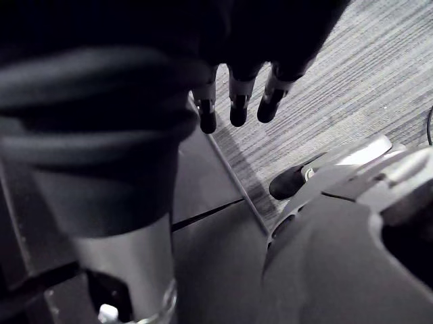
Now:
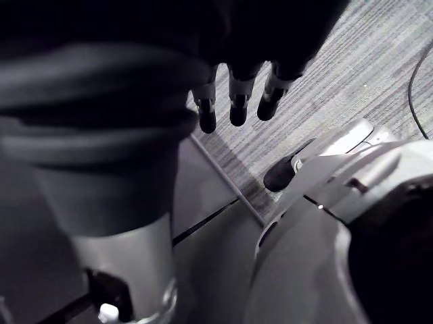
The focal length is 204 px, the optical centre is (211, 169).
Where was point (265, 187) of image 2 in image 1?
[270, 193]
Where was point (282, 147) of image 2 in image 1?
[292, 156]
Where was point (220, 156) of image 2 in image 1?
[230, 156]
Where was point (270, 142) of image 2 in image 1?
[282, 150]
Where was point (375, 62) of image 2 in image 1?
[398, 85]
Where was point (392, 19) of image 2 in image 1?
[421, 46]
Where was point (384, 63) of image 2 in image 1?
[407, 88]
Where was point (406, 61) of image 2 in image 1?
[430, 89]
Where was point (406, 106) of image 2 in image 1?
[424, 134]
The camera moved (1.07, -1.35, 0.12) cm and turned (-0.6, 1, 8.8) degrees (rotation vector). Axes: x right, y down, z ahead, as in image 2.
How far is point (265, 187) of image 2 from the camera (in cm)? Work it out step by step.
In image 1: (270, 193)
Lens distortion: small
With the camera's turn undone = (270, 193) rotated by (0.6, -1, -8.8) degrees = (269, 182)
Shift in y = 182 - 187 = -5 px, too small to triangulate
Depth: about 60.3 cm
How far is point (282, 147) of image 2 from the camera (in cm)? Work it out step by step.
In image 1: (292, 156)
Lens distortion: small
With the camera's turn undone = (292, 156) rotated by (0.6, -1, -8.8) degrees = (285, 142)
Shift in y = 142 - 147 = -5 px, too small to triangulate
Depth: about 58.9 cm
